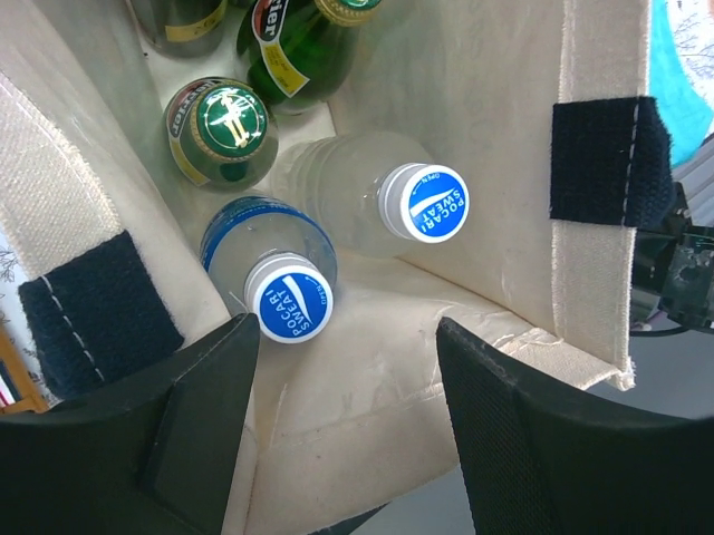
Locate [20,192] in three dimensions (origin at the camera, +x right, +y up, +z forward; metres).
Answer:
(-0.065, 0.016, 0.085)

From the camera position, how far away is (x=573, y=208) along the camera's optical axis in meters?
0.15

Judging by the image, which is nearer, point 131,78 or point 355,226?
point 355,226

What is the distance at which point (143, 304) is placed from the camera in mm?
102

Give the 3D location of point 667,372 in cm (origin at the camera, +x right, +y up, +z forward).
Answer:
(40.8, -13.0, 55.2)

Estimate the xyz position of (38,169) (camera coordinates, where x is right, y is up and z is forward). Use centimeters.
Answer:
(-6.2, 2.0, 8.7)

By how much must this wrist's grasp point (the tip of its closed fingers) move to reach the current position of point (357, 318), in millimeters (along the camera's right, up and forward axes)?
(6, -3, 48)

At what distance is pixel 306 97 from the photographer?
252 mm

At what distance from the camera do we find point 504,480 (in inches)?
3.26

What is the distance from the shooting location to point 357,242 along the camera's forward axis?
0.676 feet

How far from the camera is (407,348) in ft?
0.58

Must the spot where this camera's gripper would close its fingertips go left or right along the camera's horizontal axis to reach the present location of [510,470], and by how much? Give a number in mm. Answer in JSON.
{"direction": "right", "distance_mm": 31}

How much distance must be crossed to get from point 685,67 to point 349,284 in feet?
1.53

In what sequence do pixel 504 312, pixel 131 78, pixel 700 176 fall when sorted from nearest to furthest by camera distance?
1. pixel 504 312
2. pixel 131 78
3. pixel 700 176

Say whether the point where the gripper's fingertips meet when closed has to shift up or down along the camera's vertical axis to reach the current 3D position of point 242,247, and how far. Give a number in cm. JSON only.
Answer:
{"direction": "up", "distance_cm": 2.8}

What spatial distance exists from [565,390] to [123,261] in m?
0.10

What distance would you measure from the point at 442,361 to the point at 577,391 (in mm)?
57

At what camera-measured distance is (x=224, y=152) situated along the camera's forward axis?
15.7cm

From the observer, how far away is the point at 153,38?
0.28 metres

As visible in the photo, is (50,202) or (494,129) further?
(494,129)

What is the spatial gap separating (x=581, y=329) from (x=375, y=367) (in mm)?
77

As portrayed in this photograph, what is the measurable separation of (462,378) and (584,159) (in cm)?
8.3

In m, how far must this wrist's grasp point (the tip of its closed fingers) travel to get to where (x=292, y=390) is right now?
0.04

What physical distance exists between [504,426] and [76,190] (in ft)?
0.33

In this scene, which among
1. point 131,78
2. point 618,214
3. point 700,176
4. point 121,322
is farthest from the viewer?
point 700,176

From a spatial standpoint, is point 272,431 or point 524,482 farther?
point 272,431

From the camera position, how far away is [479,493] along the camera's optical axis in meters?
0.10
